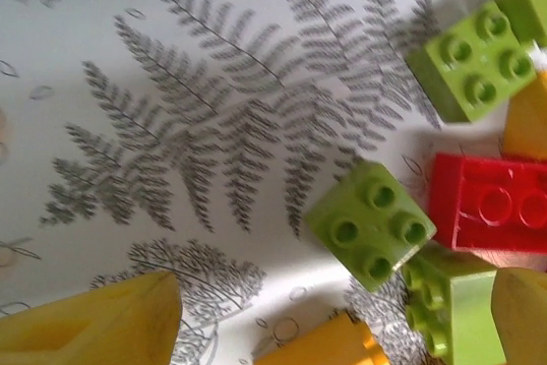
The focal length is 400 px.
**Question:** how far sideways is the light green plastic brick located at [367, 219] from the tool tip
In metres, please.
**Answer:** 0.010 right

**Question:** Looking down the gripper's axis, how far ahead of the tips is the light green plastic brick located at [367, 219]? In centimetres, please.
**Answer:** 3.4

